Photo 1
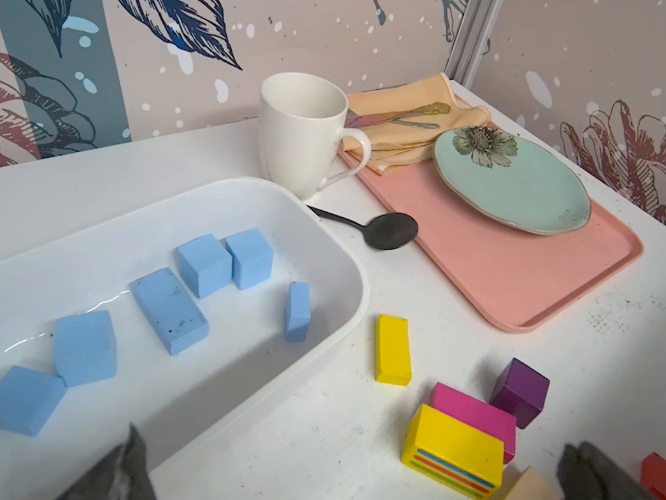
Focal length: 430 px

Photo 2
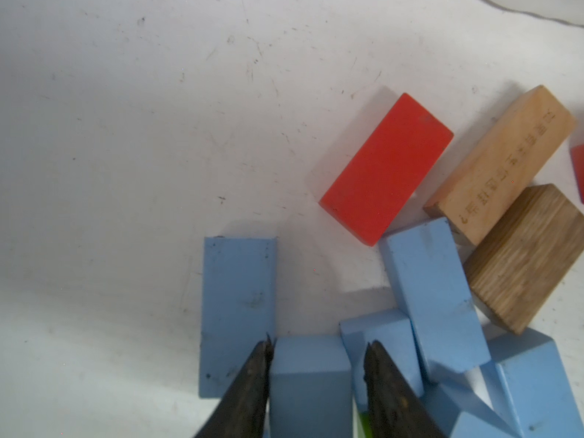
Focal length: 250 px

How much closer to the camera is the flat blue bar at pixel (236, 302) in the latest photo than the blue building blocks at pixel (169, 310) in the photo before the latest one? 208 mm
